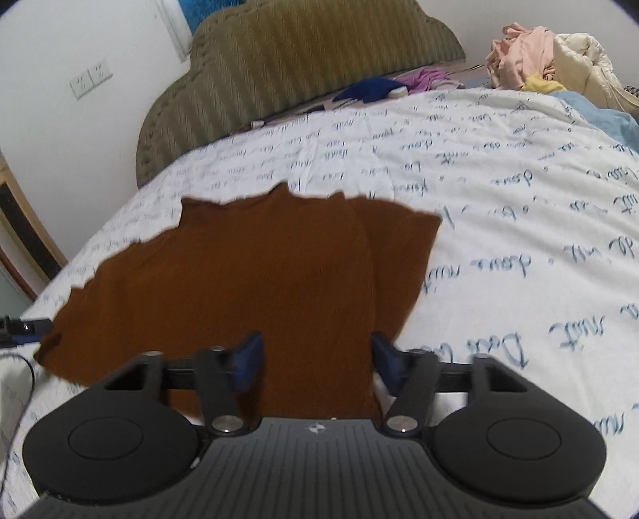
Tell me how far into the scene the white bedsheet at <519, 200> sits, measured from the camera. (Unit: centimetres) 22.4
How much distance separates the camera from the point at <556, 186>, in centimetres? 21.6
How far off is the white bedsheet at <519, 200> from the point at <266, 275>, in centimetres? 24.1
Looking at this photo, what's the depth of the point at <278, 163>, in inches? 19.0
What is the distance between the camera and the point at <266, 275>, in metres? 0.247
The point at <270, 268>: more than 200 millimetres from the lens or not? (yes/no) Yes
